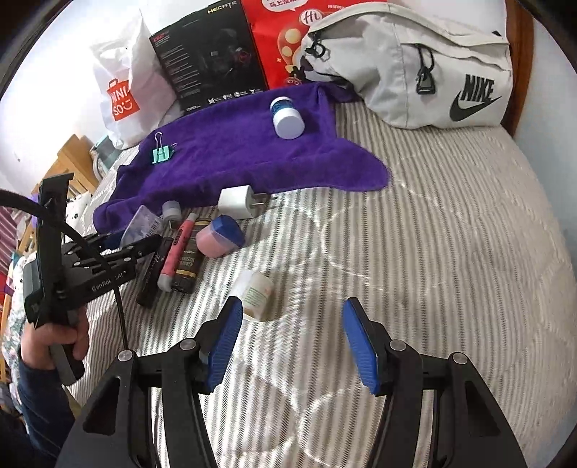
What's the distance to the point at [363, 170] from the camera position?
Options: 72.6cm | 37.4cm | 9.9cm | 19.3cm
19.3cm
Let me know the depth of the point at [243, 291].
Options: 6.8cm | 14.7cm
14.7cm
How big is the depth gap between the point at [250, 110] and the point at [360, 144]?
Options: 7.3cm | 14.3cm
7.3cm
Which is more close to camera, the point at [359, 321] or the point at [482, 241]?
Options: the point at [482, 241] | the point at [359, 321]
the point at [359, 321]
